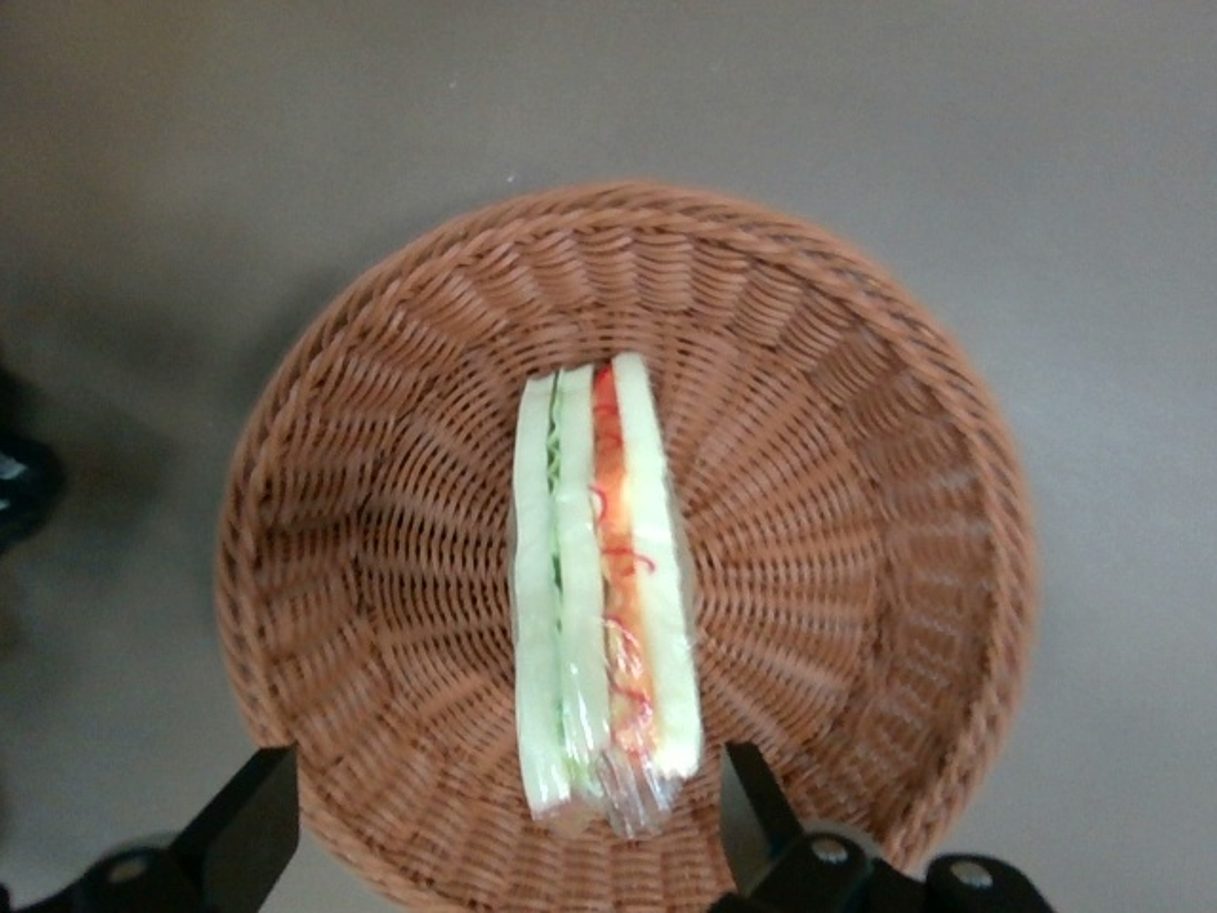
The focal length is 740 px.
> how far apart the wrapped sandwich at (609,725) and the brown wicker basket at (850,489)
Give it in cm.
About 15.1 cm.
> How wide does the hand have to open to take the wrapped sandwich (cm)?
About 5.2 cm.
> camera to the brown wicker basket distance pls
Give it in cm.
About 29.5 cm.
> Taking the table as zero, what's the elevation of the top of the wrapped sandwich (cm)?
About 13.1 cm.
